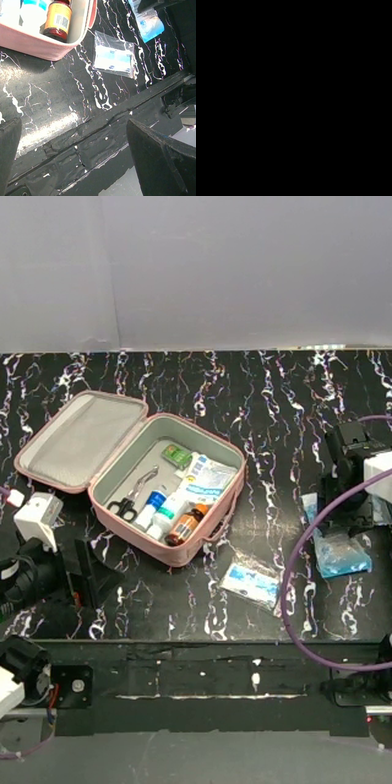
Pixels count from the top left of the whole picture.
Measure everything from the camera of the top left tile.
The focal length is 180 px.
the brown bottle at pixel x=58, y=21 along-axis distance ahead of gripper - 0.218 m
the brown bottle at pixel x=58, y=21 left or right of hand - left
